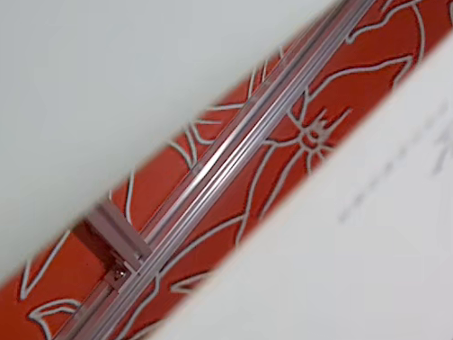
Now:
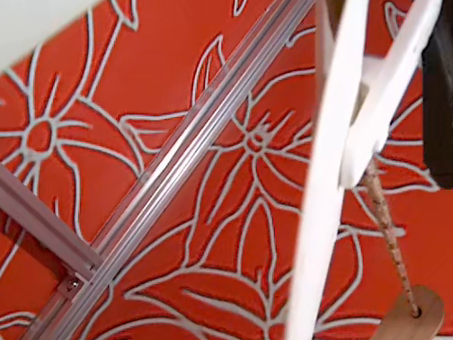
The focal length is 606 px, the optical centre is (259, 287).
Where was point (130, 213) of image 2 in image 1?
[181, 204]
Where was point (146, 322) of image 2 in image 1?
hidden
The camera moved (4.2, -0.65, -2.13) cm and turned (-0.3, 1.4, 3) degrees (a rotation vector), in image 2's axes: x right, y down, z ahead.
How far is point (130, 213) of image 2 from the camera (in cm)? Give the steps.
In image 1: (181, 204)
Lens distortion: small, but non-square pixels can throw off triangulation
Depth by eye ≈ 75.4 cm
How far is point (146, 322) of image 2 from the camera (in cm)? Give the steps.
In image 1: hidden, so can't triangulate
Depth by eye ≈ 72.8 cm
